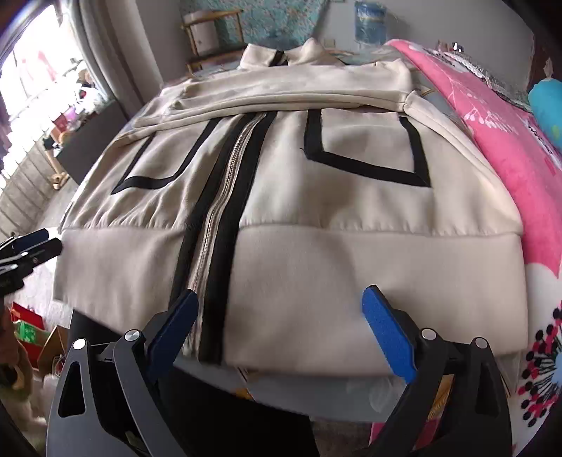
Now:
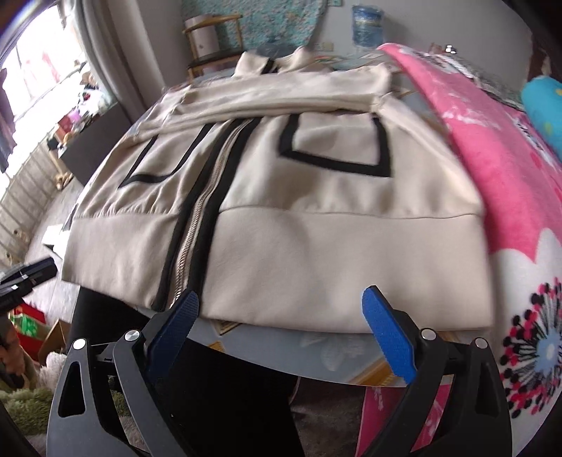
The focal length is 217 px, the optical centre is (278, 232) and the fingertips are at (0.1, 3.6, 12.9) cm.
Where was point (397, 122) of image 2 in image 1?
[427, 124]
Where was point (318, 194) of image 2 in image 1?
[358, 208]
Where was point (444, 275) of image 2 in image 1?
[490, 302]
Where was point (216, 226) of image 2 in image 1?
[237, 249]
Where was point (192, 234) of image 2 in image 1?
[204, 258]
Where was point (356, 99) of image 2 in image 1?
[381, 95]
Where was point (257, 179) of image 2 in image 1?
[285, 188]
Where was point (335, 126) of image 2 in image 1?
[364, 125]
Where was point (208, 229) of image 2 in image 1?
[225, 251]
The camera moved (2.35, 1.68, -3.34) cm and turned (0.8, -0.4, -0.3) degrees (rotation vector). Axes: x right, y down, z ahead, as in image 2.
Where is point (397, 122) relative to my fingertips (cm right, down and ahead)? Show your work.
In image 1: (427, 124)
Lens distortion: too large to triangulate
Depth by eye ≈ 20.8 cm
Right of the camera ≈ 14.3 cm
Down from the camera ≈ -13.2 cm
From the fingertips = (right, down, depth) - fingertips = (14.3, -13.2, 20.8) - (0.1, 3.6, 12.9) = (14.2, -16.8, 7.9) cm
Between the fingers? no
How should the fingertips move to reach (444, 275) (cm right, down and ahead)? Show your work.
In image 1: (490, 302)
Lens distortion: too large to triangulate
Depth by eye ≈ 11.5 cm
Right of the camera ≈ 11.4 cm
Down from the camera ≈ 2.9 cm
From the fingertips = (right, down, depth) - fingertips = (11.4, 2.9, 11.5) - (0.1, 3.6, 12.9) = (11.3, -0.7, -1.4) cm
Between the fingers? no
